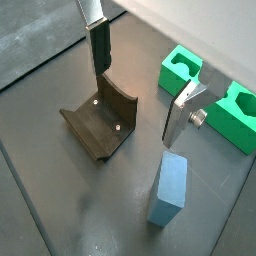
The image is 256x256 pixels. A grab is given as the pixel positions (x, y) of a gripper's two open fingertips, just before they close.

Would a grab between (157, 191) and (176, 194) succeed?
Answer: No

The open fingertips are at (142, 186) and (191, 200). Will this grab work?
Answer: Yes

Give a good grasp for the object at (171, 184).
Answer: [[148, 181], [187, 195]]

